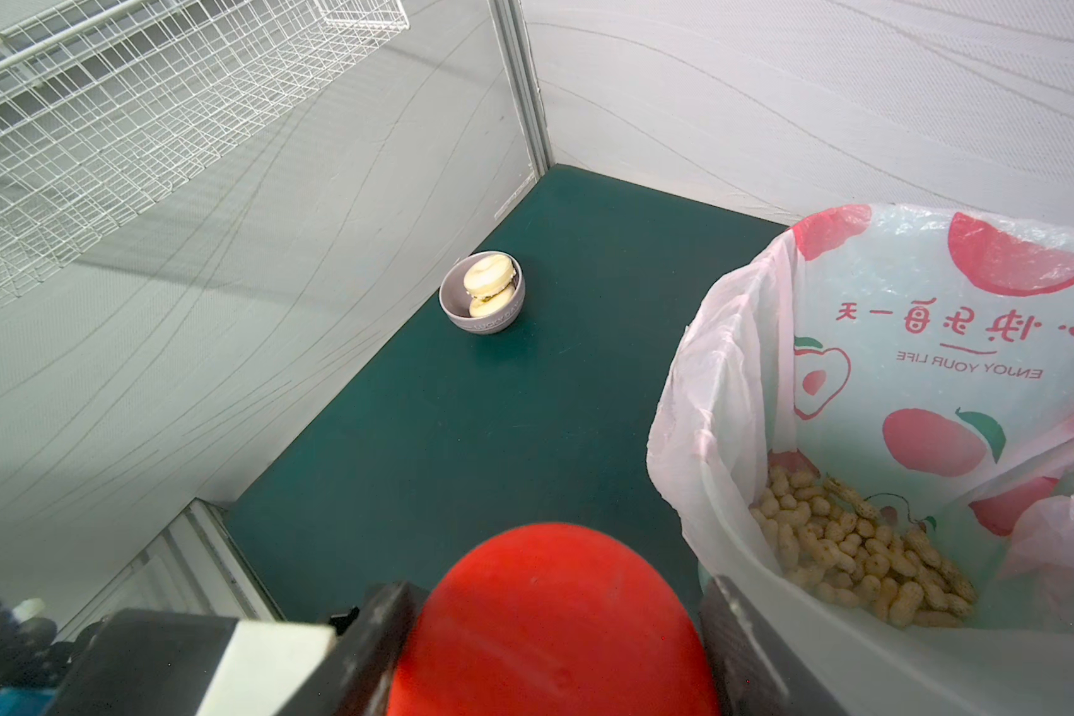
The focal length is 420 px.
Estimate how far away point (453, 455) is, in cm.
51.6
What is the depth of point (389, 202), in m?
0.63
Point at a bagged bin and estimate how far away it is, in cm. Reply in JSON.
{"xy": [918, 351], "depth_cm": 26.3}
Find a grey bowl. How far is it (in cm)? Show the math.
Pixel: (456, 301)
Edge pixels: (462, 259), (507, 326)
Size in pixels = √((507 − 462)² + (326 − 259)²) = 81 px
Real size ≈ 11.9 cm
Depth = focal length × real size / size in pixels = 420 × 11.9 / 81 = 61.7 cm
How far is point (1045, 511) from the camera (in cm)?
23.5
